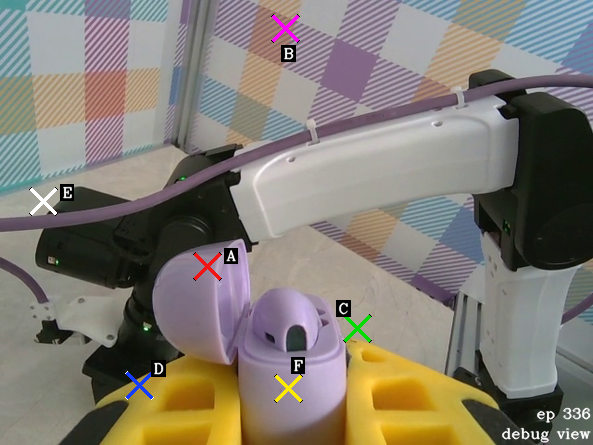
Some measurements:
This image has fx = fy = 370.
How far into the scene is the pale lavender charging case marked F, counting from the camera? 5.8 cm
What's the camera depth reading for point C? 57.2 cm
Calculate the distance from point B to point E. 53.6 cm
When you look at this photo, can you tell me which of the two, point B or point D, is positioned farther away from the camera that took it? point B
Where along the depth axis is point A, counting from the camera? 6.2 cm
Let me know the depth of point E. 57.5 cm
